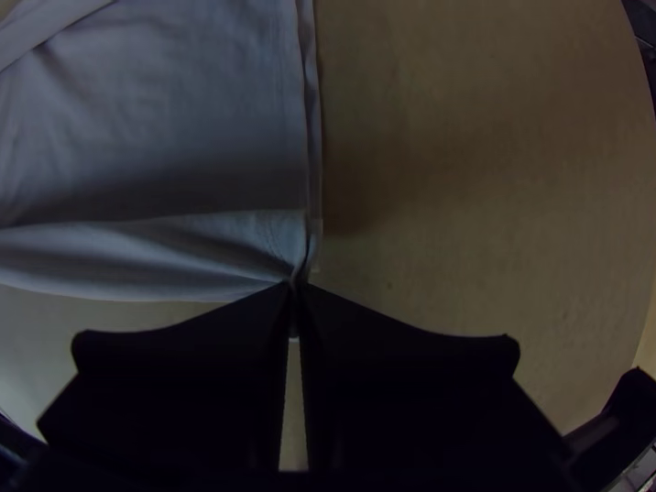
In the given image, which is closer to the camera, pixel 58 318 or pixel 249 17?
pixel 249 17

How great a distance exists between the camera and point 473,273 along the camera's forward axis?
17.9 cm

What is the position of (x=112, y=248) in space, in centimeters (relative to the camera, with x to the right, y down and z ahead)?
(-12.8, 0.5, 15.7)

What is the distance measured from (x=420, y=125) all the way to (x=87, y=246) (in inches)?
8.53

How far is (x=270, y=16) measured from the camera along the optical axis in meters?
0.15

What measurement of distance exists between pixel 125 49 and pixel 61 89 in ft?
0.22

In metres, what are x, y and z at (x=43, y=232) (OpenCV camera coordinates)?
(-0.201, -0.002, 0.156)

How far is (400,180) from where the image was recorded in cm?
16.9

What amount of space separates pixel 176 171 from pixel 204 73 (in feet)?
0.20

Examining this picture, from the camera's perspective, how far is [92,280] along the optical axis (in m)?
0.16

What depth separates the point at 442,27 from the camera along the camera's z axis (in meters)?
0.15

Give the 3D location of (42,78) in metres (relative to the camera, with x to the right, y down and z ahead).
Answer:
(-0.236, -0.133, 0.151)

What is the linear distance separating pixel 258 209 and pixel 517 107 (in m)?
0.17

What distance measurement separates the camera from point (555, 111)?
0.518 feet

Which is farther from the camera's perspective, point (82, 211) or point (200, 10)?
point (82, 211)

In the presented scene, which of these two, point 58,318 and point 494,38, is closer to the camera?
point 494,38

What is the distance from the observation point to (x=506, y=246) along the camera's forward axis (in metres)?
0.17

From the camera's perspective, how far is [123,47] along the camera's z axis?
15.0cm

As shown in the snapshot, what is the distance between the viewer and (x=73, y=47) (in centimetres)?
14.7

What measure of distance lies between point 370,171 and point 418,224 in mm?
40

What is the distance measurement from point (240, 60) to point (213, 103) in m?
0.03
